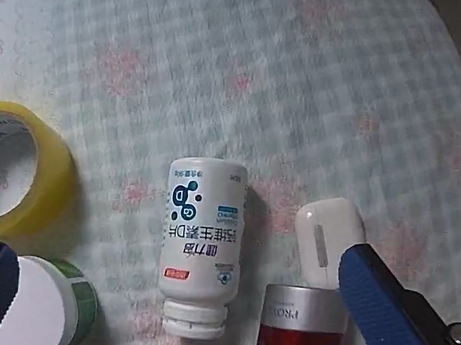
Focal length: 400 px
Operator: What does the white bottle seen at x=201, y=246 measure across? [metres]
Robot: 0.046 m
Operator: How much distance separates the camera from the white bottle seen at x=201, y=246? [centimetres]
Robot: 21.9 cm
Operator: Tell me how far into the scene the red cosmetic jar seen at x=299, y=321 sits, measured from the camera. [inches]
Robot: 7.7 in
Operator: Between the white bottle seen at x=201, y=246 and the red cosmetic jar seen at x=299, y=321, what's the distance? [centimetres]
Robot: 7.0 cm
